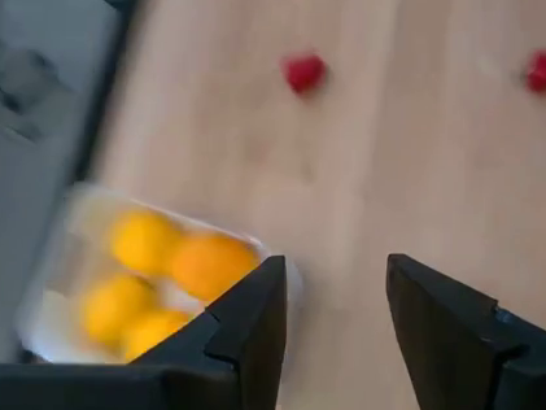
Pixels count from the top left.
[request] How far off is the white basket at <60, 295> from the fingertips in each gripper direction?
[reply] Left by 207 mm, then down by 132 mm, then forward by 205 mm
